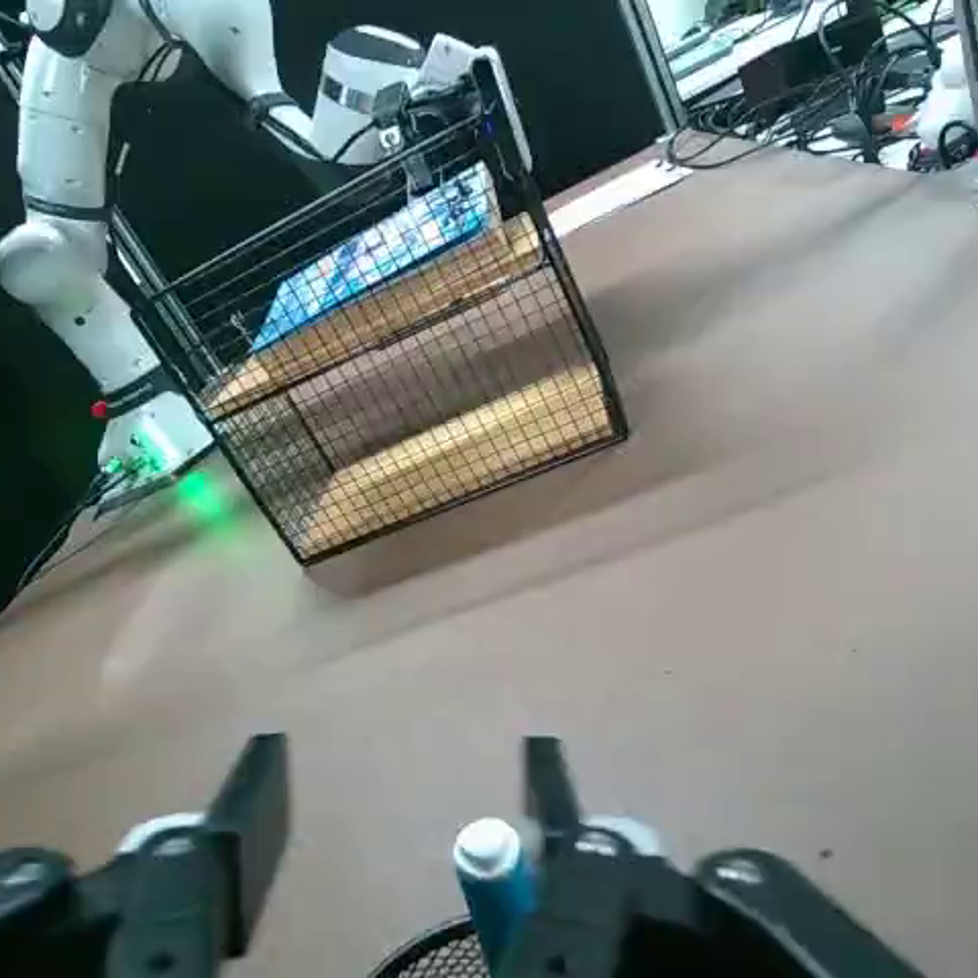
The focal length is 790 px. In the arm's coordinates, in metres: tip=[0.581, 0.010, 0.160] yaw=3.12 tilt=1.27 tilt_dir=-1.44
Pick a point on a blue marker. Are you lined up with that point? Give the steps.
Blue marker: at (490, 873)
Going straight down, the gripper lands at: (475, 861)
Offset right in the image ≈ 0.002 m
Offset up in the image ≈ -0.003 m
Image right, in the arm's axes = (cos(yaw), sin(yaw)) = (cos(3.12), sin(3.12)) = (-1.000, 0.022)
Image up, in the arm's axes = (-sin(yaw), cos(yaw)) = (-0.022, -1.000)
Move = offset right × image right + offset up × image up = 0.002 × (-1.000, 0.022) + (-0.003) × (-0.022, -1.000) = (-0.002, 0.003) m
New position = tip + move = (0.581, 0.010) + (-0.002, 0.003) = (0.579, 0.013) m
Length of the move = √((-0.002)² + 0.003²) = 0.004 m
Lined up (within 0.02 m)? 0.004 < 0.02, so yes
